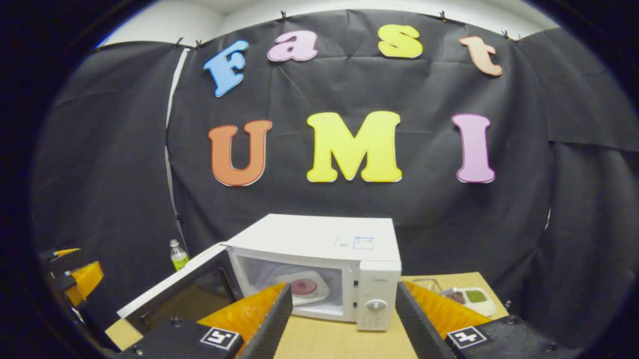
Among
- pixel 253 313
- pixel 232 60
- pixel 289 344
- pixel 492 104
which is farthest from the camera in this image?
pixel 232 60

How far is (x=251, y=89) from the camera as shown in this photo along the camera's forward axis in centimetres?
76.7

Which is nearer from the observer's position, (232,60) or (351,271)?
(351,271)

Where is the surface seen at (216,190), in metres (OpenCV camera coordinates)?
(-0.409, 0.040, 0.754)

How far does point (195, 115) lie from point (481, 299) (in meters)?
1.302

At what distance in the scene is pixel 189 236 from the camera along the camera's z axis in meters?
0.713

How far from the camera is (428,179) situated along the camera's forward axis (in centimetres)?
70.0

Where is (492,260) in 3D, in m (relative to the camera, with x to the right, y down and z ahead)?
(0.767, 0.377, 0.610)

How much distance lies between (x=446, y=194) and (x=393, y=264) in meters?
0.479

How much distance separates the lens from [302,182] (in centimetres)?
80.2

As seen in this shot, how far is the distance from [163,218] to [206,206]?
0.216 metres

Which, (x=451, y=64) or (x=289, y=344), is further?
(x=451, y=64)

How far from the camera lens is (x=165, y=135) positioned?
2.243ft

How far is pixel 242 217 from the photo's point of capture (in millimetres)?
775

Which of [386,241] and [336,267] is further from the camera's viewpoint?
[386,241]

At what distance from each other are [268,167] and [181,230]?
18.81 inches

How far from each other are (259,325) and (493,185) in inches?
35.29

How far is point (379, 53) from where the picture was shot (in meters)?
0.711

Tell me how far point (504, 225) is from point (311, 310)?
0.837m

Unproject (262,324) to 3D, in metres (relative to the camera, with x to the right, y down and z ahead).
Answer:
(-0.031, 0.081, 0.077)

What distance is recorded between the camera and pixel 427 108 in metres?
0.688

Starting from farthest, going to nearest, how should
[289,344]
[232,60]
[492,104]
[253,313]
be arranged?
[232,60] > [492,104] > [289,344] > [253,313]

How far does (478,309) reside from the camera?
355mm
